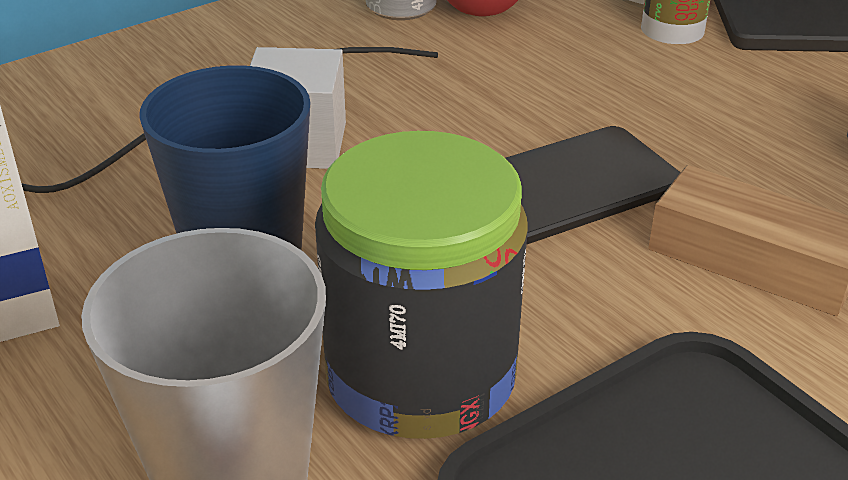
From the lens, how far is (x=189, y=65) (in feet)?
2.453

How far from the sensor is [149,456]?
40.5cm

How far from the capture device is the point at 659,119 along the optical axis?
2.277 feet

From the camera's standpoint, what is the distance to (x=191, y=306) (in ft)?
1.456

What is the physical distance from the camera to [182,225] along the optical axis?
514mm

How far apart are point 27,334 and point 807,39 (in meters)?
0.547

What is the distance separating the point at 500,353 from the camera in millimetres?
463

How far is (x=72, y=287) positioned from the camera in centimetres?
56.1

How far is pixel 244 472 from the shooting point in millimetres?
404

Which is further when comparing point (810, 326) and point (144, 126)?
point (810, 326)

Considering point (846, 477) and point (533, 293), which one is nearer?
point (846, 477)

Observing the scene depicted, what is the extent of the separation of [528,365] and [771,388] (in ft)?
0.365

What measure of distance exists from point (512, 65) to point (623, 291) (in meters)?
0.243

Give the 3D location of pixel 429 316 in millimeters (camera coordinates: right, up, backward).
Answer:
(2, -30, -429)

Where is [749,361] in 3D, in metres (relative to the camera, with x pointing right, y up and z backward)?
(0.151, -0.056, -0.505)

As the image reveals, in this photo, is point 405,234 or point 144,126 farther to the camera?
point 144,126

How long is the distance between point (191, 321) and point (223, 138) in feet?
0.437

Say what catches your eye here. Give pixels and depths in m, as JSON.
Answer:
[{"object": "cup", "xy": [209, 333], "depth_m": 0.453}]
